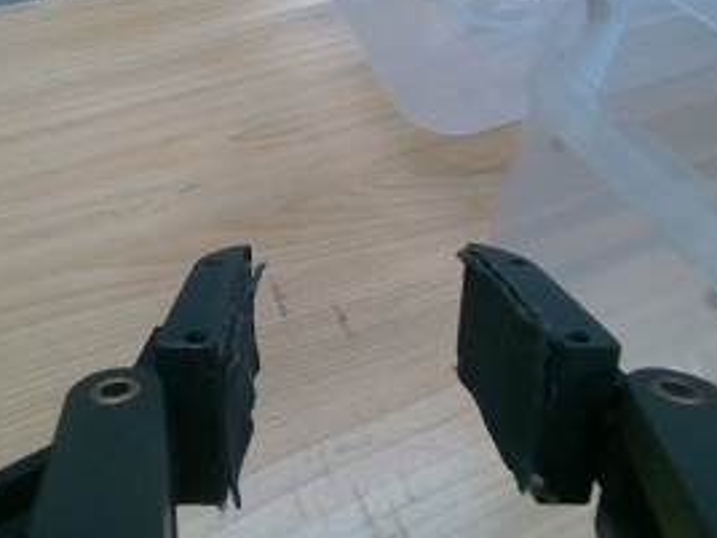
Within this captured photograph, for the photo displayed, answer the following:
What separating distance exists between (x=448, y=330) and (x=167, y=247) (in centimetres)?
12.4

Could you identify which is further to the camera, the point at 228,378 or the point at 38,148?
the point at 38,148

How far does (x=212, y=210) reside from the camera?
0.856 ft

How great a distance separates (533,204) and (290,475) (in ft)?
0.40

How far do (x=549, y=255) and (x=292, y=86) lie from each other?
17.8 cm

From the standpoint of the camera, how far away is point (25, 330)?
0.22m

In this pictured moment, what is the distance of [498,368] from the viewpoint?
92 millimetres

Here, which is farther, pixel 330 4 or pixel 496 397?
pixel 330 4

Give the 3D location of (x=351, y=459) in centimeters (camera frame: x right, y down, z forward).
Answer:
(-0.3, 6.4, 19.9)

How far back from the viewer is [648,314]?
0.22 metres

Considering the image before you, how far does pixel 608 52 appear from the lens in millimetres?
165

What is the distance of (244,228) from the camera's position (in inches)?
10.07

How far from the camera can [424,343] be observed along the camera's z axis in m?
0.23

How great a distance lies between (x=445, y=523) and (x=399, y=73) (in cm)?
18.8

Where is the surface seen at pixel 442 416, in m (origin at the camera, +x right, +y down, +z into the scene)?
(0.029, 0.052, 0.211)

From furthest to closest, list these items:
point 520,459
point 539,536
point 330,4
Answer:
point 330,4
point 539,536
point 520,459

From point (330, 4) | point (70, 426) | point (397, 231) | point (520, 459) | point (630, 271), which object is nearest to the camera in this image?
point (70, 426)

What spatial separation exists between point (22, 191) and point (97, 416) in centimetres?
24.3

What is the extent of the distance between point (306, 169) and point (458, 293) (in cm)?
9.5

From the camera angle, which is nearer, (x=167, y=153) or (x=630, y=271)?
(x=630, y=271)

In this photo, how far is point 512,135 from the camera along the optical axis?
30.4 centimetres

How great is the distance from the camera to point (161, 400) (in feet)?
0.22

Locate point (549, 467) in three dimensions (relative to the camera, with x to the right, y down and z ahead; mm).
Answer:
(25, 26, 81)
